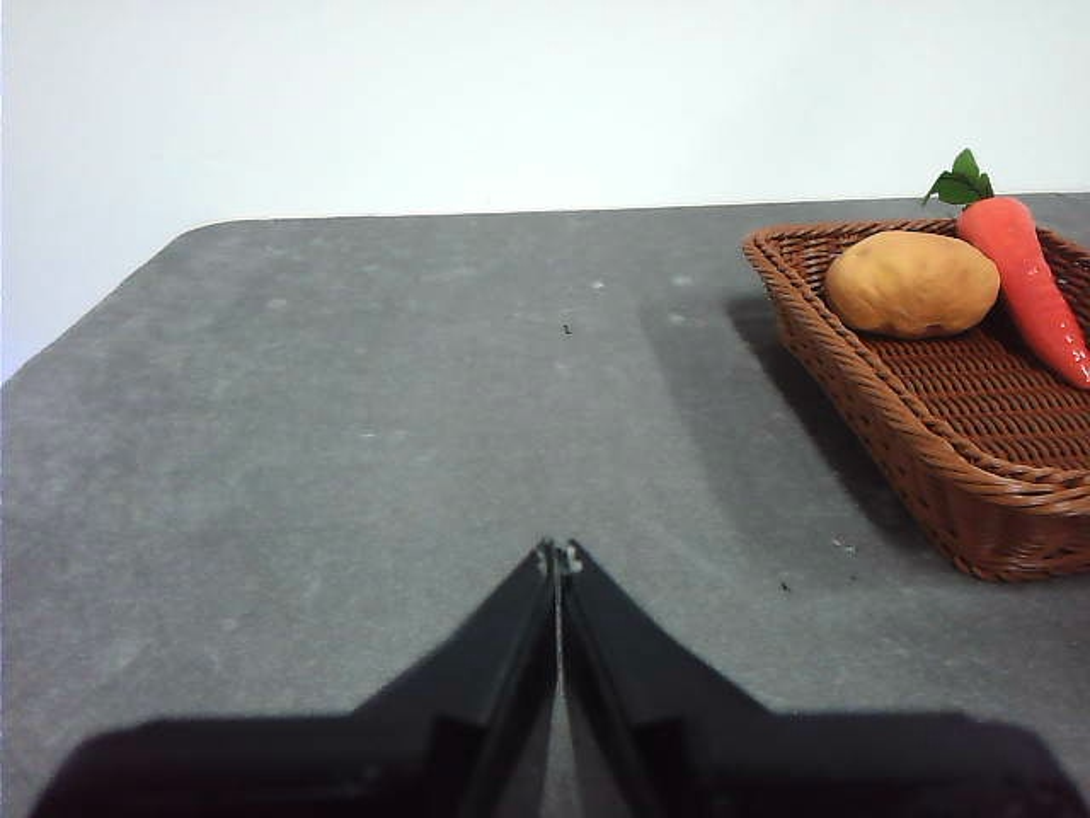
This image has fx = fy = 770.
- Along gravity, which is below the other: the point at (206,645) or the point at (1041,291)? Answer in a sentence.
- The point at (206,645) is lower.
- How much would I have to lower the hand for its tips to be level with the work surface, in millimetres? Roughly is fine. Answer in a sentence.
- The tips are 130 mm up.
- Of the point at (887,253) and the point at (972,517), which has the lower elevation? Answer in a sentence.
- The point at (972,517) is lower.
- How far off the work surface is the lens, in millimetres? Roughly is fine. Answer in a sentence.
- It's 221 mm up.
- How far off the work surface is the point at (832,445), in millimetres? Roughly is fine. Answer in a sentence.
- It's 0 mm up.
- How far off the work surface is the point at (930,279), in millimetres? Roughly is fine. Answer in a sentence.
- Its height is 54 mm.
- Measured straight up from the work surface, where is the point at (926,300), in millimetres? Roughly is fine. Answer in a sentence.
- It's 42 mm up.
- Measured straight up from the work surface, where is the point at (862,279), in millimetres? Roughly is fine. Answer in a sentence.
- It's 49 mm up.
